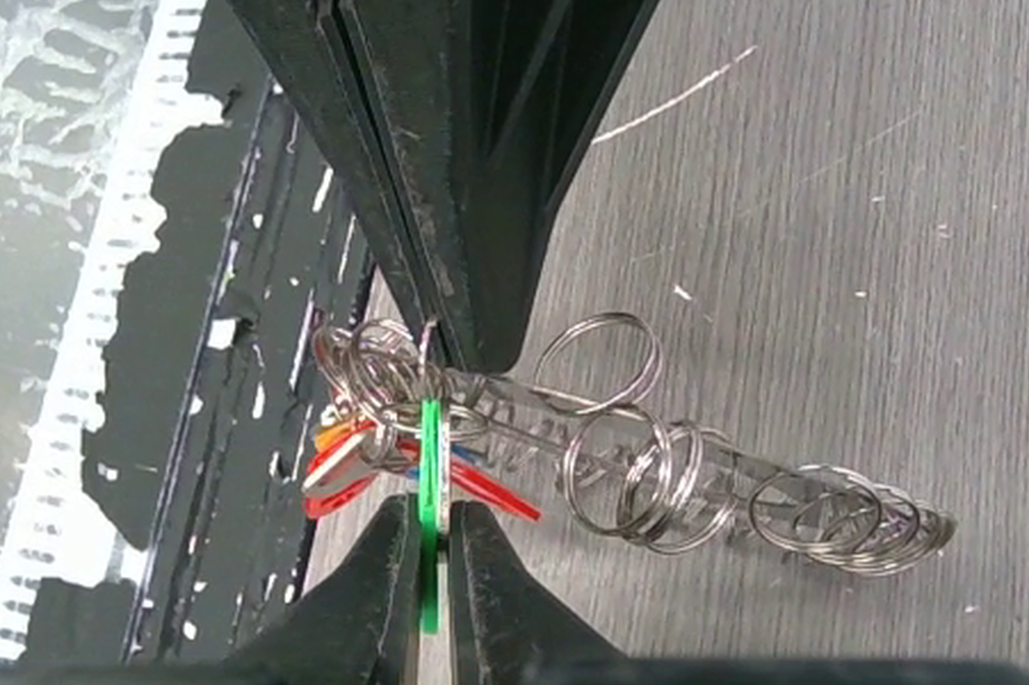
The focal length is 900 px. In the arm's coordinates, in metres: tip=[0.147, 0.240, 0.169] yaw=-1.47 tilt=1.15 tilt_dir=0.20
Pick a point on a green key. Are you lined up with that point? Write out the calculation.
Green key: pixel (427, 496)
Spot straight below the gripper: (544, 589)
Gap right in the picture ≈ 0.004 m
Gap up in the picture ≈ 0.000 m
Picture right, in the arm's axes = (cos(yaw), sin(yaw)) = (cos(-1.47), sin(-1.47)) = (0.101, -0.995)
Picture up, in the arm's axes = (-sin(yaw), cos(yaw)) = (0.995, 0.101)
Move = gap right × picture right + gap up × picture up = 0.004 × (0.101, -0.995) + 0.000 × (0.995, 0.101) = (0.000, -0.004) m
New position = tip + move = (0.147, 0.240) + (0.000, -0.004) = (0.147, 0.236) m
Length of the move = √(0.000² + (-0.004)²) = 0.004 m
Lined up (within 0.02 m)? 0.004 < 0.02, so yes
